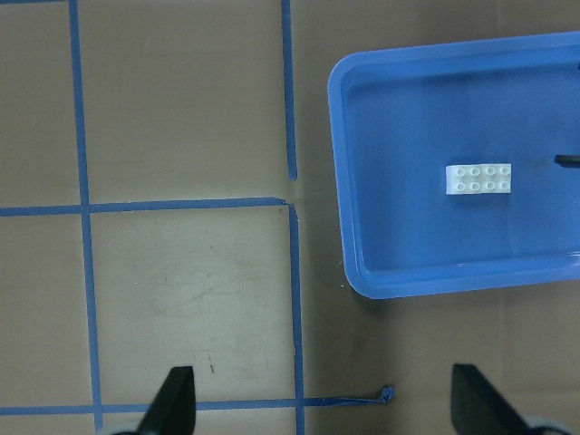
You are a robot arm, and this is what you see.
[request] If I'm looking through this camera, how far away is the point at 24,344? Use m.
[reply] 0.499m.
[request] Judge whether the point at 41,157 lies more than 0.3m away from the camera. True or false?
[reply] True.
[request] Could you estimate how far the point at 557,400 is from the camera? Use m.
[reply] Estimated at 0.499m.
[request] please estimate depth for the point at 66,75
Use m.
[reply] It's 0.480m away.
